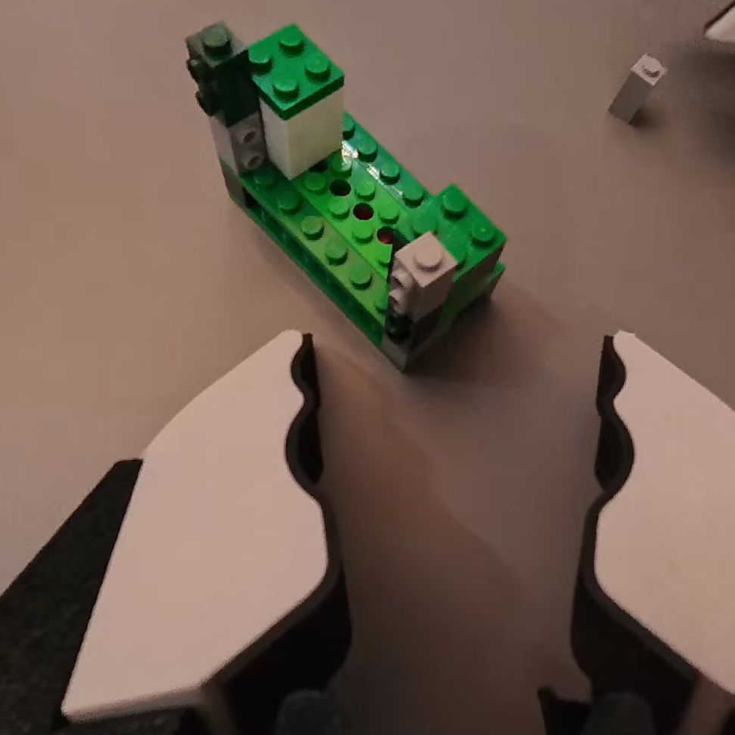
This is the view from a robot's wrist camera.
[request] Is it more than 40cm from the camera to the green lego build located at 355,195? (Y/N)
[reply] N
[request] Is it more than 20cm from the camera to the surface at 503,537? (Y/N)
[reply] N
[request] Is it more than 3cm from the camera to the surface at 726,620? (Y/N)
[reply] Y
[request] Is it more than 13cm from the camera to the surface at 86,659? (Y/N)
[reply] N
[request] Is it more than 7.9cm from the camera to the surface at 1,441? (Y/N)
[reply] Y
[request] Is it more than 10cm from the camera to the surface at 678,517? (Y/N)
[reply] N
